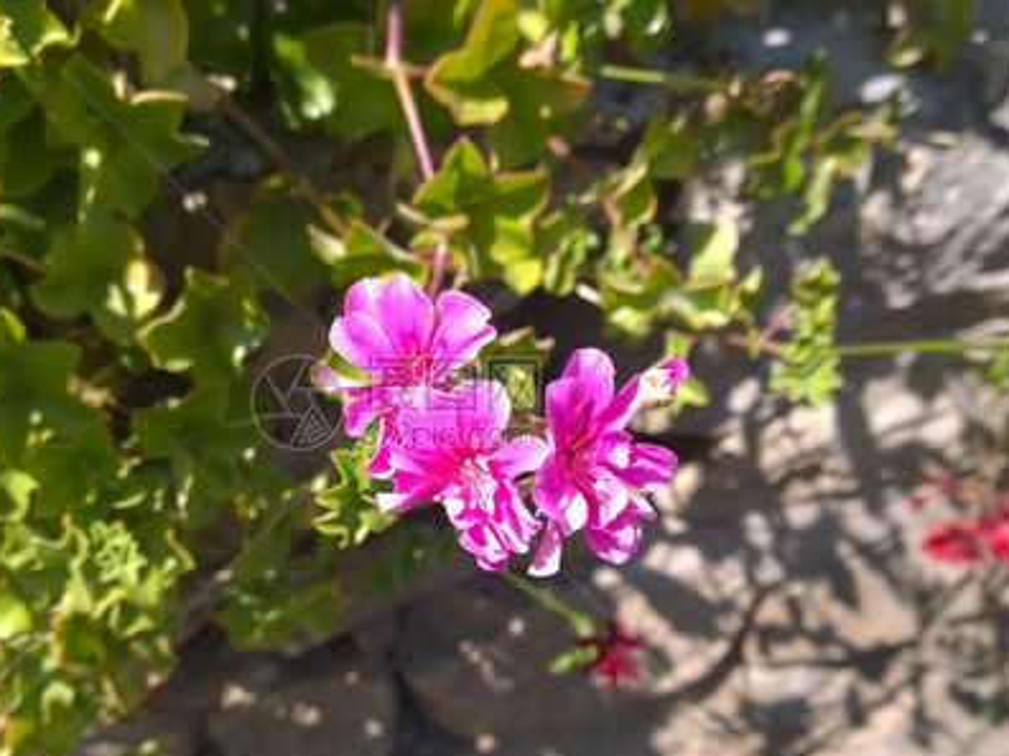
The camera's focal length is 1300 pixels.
object length the pink flower seen at x=600, y=459: 52 mm
shallower of the pink flower seen at x=600, y=459 and the plant stem seen at x=877, y=347: the pink flower
the pink flower cluster seen at x=480, y=431 major axis length: 86 mm
